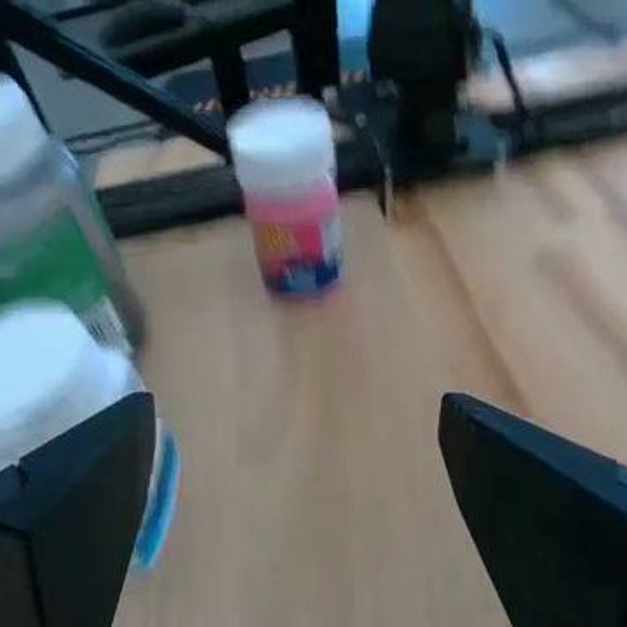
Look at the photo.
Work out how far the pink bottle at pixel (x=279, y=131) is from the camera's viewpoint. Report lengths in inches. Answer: 8.1
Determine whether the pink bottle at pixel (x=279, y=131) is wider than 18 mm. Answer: Yes.
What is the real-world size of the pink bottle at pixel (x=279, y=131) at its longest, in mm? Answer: 81
